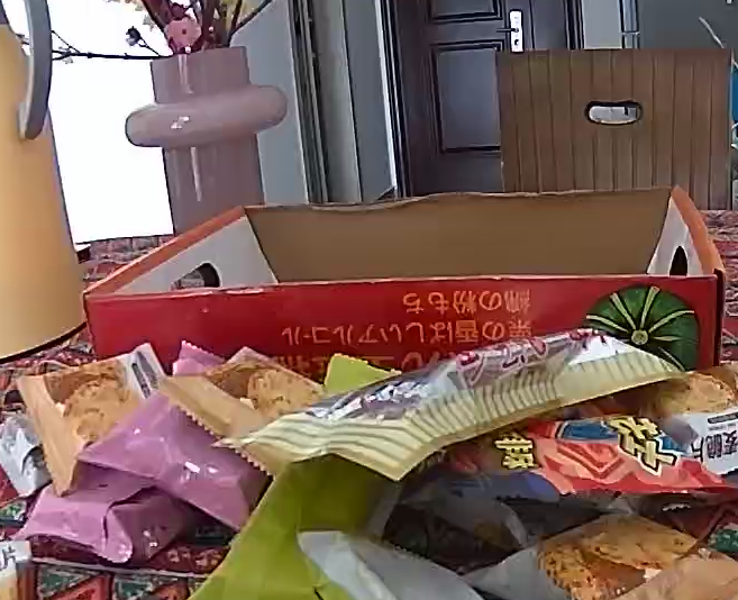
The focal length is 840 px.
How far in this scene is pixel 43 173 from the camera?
59.2 centimetres

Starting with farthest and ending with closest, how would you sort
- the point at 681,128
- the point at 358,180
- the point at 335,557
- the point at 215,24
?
the point at 358,180
the point at 681,128
the point at 215,24
the point at 335,557

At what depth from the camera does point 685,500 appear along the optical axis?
0.30m

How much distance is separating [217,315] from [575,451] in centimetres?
22.2

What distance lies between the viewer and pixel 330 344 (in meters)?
0.40

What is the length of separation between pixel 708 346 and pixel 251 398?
7.96 inches

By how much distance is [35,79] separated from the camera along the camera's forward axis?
0.54 m

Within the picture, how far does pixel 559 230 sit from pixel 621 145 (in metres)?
0.81

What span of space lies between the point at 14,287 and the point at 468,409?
0.45 meters

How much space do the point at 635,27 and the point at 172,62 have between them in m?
2.72

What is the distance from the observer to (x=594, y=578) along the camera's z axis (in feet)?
0.73

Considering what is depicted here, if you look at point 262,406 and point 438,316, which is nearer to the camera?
point 262,406

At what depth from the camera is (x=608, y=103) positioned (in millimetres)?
1322

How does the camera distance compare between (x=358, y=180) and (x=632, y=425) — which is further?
(x=358, y=180)

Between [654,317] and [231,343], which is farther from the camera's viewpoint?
[231,343]

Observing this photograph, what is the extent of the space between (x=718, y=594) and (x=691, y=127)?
3.913ft

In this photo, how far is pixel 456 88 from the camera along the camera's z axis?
195.73 inches

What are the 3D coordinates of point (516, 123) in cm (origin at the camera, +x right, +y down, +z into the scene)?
(24.1, -30.1, 137.2)

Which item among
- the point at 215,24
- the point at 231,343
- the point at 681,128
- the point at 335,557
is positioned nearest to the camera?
the point at 335,557

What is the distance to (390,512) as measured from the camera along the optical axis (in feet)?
0.93

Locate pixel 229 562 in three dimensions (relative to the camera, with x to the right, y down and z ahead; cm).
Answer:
(-4.5, 8.2, 25.3)

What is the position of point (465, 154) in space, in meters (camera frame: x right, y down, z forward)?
(0.577, -0.897, 5.059)

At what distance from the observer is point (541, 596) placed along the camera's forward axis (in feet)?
0.78
